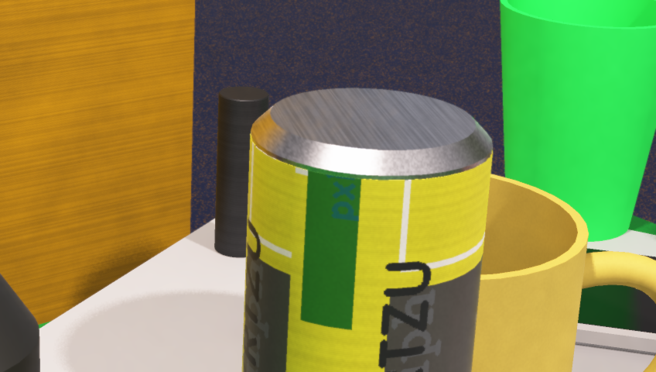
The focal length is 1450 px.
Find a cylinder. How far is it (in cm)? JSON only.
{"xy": [234, 165], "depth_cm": 56.7}
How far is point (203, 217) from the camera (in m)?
2.942
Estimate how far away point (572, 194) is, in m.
0.606
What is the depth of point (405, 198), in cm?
29.5
